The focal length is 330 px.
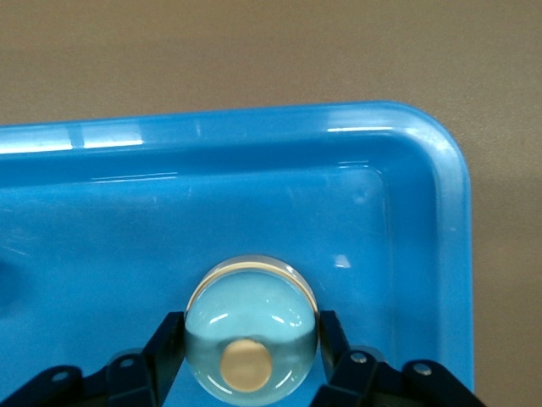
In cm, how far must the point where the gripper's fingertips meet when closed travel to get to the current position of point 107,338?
7.5

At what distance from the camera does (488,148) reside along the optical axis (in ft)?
0.523

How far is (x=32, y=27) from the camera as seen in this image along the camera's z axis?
0.160 metres

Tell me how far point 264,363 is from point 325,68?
0.440 feet

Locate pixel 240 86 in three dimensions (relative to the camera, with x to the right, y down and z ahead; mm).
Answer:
(-16, -57, 160)

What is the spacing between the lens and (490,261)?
0.163 m

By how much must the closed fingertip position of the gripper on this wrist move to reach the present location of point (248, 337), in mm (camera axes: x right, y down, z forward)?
(1, -8, -37)

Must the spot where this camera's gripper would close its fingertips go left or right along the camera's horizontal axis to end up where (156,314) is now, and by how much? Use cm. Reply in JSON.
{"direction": "left", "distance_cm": 4.8}

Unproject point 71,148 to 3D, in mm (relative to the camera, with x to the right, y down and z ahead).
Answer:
(-80, -22, 129)

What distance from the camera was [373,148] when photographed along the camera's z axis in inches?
5.49

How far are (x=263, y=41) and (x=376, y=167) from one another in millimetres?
81

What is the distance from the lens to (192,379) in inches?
6.59

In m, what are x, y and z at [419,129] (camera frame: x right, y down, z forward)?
(0.058, -0.030, 0.128)

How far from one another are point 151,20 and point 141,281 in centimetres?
12.8

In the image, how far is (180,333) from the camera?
0.148 metres

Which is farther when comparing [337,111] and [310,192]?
[310,192]

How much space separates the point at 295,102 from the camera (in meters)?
0.160

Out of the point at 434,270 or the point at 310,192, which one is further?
the point at 310,192

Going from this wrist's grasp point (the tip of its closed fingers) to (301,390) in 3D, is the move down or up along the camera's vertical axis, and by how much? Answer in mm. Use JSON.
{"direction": "down", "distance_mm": 36}

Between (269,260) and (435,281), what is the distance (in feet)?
0.238

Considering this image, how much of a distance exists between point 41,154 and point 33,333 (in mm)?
99

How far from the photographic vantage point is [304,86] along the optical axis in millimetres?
159

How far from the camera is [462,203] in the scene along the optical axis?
131mm

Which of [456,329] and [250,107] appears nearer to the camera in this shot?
[456,329]

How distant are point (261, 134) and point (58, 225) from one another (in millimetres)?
115
